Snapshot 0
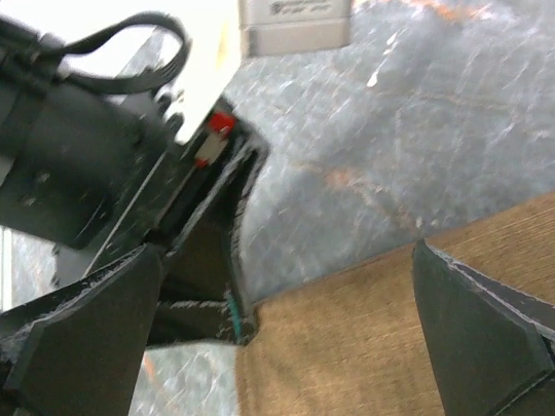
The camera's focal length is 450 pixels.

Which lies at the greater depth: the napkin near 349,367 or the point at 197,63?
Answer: napkin near 349,367
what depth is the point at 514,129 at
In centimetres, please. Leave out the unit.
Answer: 18
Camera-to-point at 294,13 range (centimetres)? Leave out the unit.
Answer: 13
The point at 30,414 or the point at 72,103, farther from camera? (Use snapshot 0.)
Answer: point at 72,103
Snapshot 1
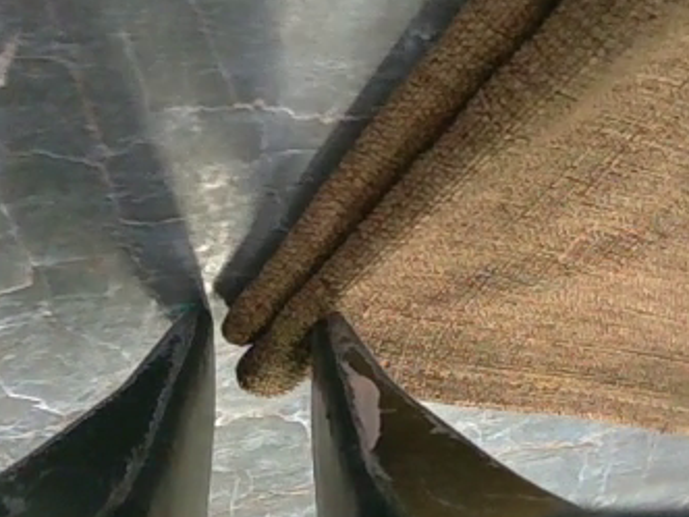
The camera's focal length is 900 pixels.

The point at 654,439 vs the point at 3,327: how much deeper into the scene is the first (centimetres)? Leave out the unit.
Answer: 10
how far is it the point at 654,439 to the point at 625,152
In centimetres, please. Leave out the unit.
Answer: 12
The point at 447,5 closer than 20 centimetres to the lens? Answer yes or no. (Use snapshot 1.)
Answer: yes
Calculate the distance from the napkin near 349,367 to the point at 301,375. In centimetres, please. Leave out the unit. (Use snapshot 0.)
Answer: 3
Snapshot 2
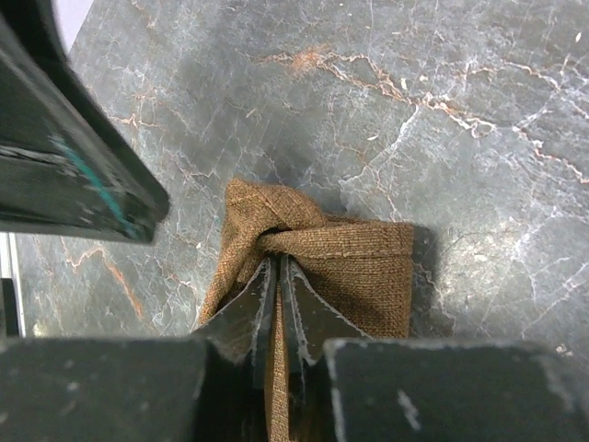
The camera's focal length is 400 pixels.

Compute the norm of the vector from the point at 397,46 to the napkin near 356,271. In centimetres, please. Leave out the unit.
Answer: 8
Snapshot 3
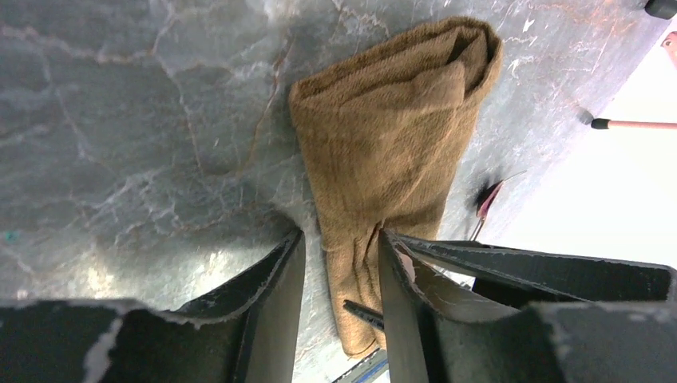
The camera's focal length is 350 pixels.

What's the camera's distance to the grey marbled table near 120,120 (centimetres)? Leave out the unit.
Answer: 7
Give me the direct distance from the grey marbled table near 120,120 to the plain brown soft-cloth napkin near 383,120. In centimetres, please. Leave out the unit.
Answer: 7
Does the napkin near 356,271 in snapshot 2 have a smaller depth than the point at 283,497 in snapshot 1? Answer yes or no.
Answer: yes
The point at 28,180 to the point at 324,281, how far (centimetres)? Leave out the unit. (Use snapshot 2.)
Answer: 10
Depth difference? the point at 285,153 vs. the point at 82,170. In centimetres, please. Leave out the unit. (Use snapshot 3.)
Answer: 4
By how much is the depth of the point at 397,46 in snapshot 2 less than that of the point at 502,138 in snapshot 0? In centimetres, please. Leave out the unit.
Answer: 4
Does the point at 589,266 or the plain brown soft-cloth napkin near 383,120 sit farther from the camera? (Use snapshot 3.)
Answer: point at 589,266
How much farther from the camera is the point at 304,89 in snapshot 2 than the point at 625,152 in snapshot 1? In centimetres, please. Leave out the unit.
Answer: 4
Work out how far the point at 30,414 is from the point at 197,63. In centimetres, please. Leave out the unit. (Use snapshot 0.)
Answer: 10
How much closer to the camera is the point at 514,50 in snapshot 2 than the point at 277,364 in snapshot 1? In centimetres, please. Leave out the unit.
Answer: 3
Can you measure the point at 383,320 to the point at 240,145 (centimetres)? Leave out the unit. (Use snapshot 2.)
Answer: 11
